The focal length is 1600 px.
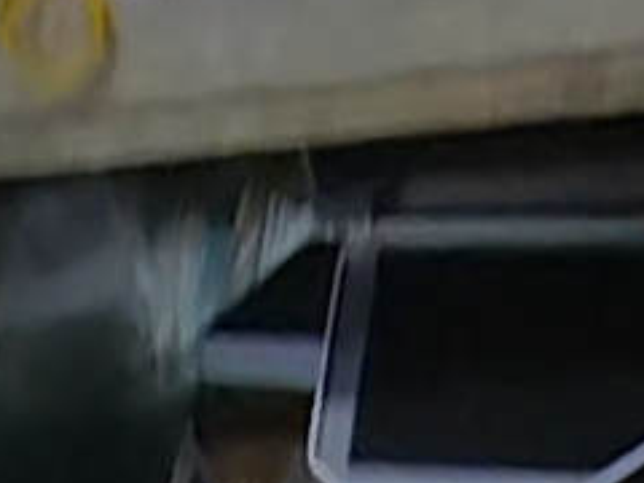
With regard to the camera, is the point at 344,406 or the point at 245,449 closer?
the point at 344,406

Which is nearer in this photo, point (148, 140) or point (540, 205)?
point (148, 140)

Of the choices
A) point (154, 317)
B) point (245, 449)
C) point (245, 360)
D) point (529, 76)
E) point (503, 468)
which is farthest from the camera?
point (154, 317)

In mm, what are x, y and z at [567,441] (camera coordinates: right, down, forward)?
(67, 54, 436)

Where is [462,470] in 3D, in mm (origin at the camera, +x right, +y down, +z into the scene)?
(38, 62, 435)

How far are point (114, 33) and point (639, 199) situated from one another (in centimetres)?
19.4

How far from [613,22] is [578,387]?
0.558 feet

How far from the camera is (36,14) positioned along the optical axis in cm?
30.4

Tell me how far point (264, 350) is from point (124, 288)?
220mm

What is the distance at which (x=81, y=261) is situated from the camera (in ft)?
2.38

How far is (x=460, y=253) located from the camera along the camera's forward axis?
0.46m

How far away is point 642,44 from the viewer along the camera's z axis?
28.6 centimetres

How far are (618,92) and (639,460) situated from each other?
0.467 ft

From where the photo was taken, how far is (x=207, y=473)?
0.63 meters

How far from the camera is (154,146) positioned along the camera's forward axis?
0.32m

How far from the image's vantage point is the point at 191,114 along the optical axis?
314 mm

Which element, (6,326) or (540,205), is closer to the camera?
(540,205)

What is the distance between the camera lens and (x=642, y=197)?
44.6 cm

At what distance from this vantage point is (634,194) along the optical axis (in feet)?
1.46

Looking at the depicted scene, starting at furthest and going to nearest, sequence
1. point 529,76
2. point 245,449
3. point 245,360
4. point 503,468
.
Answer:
point 245,449 > point 245,360 > point 503,468 > point 529,76

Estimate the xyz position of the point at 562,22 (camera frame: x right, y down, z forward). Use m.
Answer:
(0.043, -0.040, 0.287)

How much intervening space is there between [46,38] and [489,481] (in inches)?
7.51
